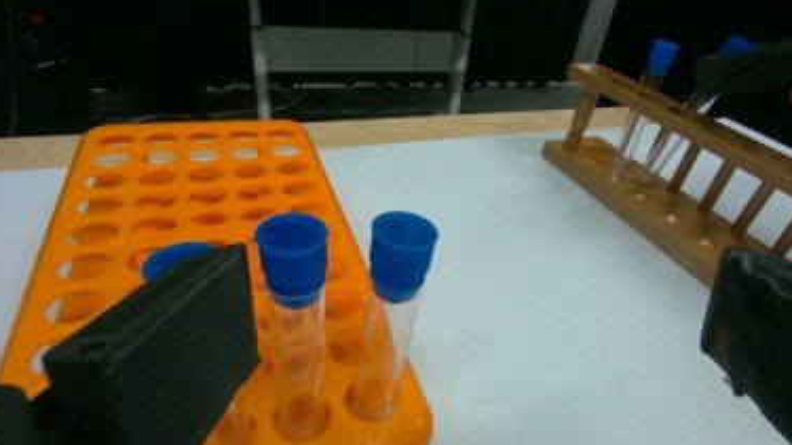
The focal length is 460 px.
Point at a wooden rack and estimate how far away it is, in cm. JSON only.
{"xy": [676, 220], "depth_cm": 34.4}
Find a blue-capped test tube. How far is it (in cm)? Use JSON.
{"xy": [406, 233], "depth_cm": 11.5}
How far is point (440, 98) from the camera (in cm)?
225.4
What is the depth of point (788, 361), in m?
0.068
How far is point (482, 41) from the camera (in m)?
2.315
